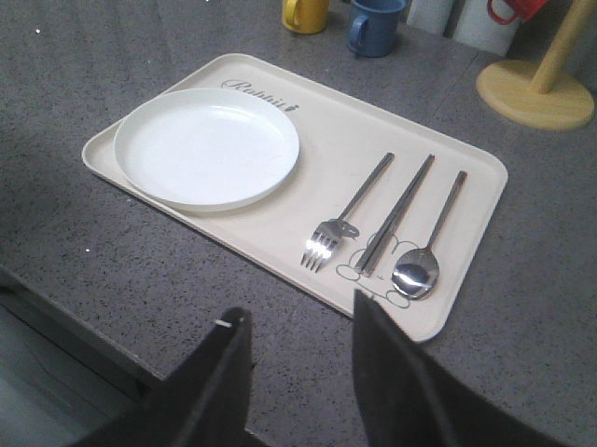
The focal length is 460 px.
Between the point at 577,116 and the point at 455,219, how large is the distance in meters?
0.26

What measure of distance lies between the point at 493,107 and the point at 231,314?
1.881 feet

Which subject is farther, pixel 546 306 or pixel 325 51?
pixel 325 51

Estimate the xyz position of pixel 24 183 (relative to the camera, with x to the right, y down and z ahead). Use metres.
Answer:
(-0.255, -0.027, 0.437)

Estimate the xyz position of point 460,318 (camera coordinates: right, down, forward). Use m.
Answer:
(0.133, 0.086, 0.374)

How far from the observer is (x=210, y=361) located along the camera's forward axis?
86mm

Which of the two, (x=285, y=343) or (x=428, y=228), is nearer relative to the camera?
(x=285, y=343)

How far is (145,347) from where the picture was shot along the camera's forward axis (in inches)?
13.26

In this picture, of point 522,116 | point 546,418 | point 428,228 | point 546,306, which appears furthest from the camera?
point 522,116

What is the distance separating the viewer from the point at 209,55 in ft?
2.04

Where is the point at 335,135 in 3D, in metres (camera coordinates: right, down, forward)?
(0.045, -0.088, 0.521)

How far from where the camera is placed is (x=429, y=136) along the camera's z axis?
526 mm

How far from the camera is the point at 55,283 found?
367 mm

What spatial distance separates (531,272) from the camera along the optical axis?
0.41 meters

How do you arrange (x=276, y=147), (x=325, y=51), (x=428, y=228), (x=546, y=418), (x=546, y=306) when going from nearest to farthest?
(x=546, y=418)
(x=546, y=306)
(x=428, y=228)
(x=276, y=147)
(x=325, y=51)

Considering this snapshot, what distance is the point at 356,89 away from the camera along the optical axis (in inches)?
23.37

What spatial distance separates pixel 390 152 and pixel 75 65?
0.40 metres

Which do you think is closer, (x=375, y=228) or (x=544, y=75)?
(x=375, y=228)

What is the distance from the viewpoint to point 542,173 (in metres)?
0.51

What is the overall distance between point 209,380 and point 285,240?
0.33 metres

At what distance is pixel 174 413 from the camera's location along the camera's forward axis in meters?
0.07

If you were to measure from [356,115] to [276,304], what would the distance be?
0.913ft

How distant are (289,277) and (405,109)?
11.92 inches
